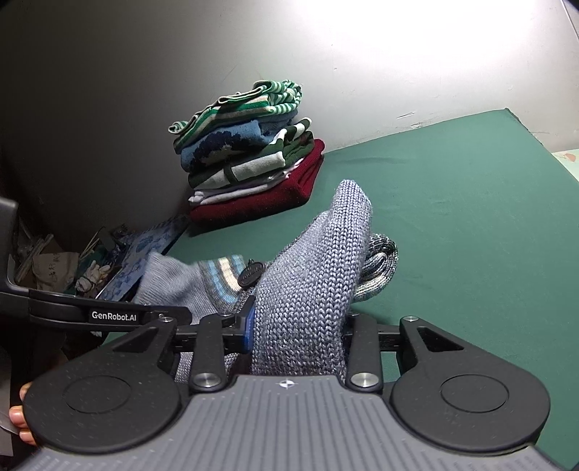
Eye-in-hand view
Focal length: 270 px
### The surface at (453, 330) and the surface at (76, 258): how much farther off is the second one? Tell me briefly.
My estimate is 75.7 centimetres.

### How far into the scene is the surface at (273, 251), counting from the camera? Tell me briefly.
That's 39.6 centimetres.

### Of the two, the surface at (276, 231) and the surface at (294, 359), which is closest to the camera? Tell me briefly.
The surface at (294, 359) is nearer the lens.

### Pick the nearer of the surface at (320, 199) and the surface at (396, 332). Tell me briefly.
The surface at (396, 332), by the look of it.

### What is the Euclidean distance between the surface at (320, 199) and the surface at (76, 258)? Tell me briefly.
Straight line: 112.8 centimetres.

